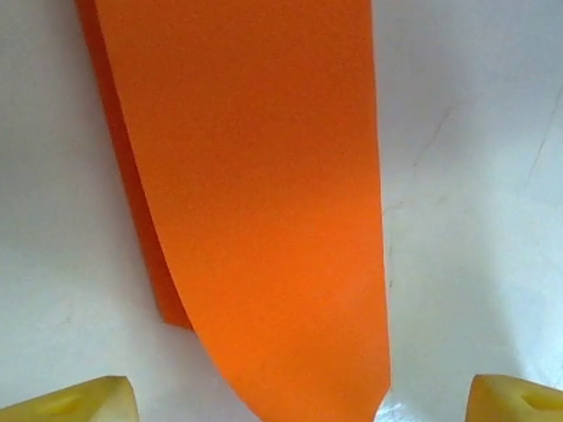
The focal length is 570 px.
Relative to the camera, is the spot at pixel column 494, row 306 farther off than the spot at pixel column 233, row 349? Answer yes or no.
yes
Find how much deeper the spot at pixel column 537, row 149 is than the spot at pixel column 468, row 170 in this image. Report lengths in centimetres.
Depth difference is 4.7cm.
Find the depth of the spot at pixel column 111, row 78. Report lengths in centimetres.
Its depth is about 13.4cm.
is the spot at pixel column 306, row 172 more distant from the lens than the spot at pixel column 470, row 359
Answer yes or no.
no
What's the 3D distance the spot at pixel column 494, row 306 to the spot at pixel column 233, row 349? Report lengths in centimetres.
It comes to 19.8cm.
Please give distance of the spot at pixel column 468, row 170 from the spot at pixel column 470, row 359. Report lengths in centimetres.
Roughly 11.9cm.
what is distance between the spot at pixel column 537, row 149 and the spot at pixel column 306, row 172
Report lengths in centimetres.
Approximately 18.5cm.
